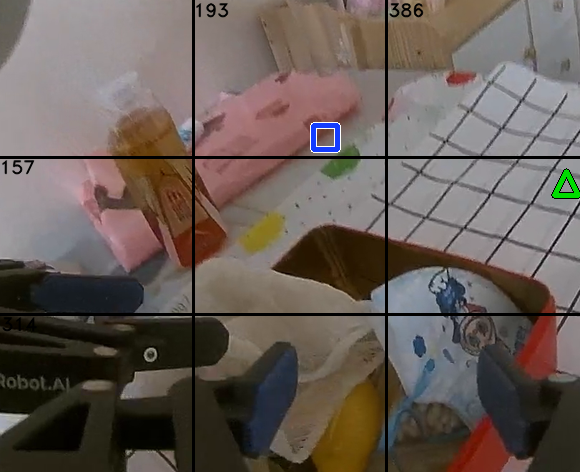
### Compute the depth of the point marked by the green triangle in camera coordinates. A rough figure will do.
Approximately 41 centimeters.

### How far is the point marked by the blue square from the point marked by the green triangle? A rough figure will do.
Approximately 29 centimeters.

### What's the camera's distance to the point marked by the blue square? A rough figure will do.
Approximately 62 centimeters.

